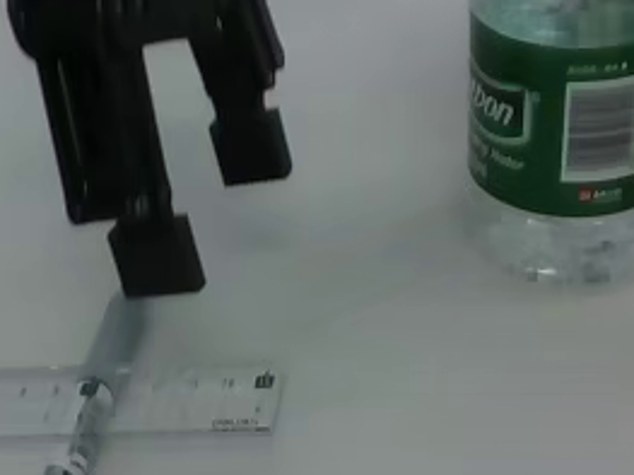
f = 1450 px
Operator: Now find how far the spot at pixel 379,251 is from the spot at pixel 165,468. Give it in cm. A rough figure will do. Number only.
Robot: 11
Operator: Less than 22 centimeters from the camera: is that where the spot at pixel 247,406 is?
Robot: no
Operator: Would you say the spot at pixel 574,411 or the spot at pixel 379,251 is farther from the camera?
Robot: spot at pixel 379,251
Operator: The spot at pixel 586,102 closer than 51 centimeters to the lens?
Robot: yes
